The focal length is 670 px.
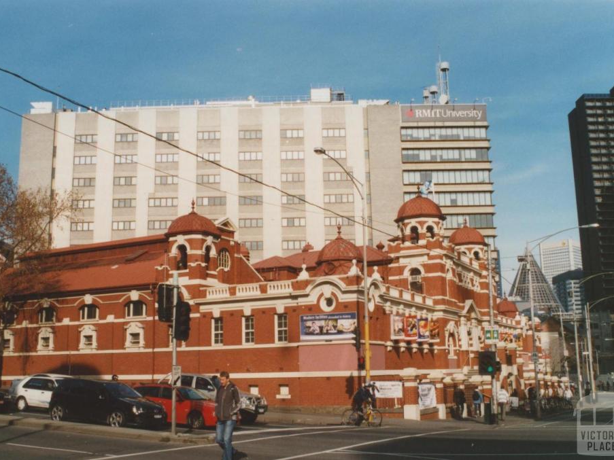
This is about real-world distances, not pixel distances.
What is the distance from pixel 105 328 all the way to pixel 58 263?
33.9 feet

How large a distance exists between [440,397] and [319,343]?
25.8 ft

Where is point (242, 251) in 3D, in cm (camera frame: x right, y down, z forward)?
(-536, 175, 5548)

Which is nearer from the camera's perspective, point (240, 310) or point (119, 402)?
point (119, 402)

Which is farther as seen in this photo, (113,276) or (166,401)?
(113,276)

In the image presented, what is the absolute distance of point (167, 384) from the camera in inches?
1082

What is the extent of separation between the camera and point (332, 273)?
160 feet

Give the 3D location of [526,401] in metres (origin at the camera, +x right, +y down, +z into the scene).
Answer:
(15.96, 12.51, 49.14)

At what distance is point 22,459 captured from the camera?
15919mm

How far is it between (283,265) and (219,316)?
1388 cm

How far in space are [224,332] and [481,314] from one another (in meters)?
29.4

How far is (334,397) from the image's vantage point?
40.5 meters

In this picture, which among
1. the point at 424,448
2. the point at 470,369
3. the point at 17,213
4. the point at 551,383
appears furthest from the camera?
the point at 551,383

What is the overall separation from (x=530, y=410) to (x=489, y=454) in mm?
32686

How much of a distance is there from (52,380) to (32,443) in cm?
1157

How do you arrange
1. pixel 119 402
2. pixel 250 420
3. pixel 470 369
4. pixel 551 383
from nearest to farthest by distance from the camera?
1. pixel 119 402
2. pixel 250 420
3. pixel 470 369
4. pixel 551 383

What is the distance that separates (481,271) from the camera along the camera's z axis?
66.9 m

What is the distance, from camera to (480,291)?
66.2m

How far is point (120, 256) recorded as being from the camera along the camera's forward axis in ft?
175

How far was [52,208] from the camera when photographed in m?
46.9

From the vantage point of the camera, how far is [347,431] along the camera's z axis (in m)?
25.8

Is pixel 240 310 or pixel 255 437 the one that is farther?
pixel 240 310

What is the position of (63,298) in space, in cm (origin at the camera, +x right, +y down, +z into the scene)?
(-1817, 513, 4964)
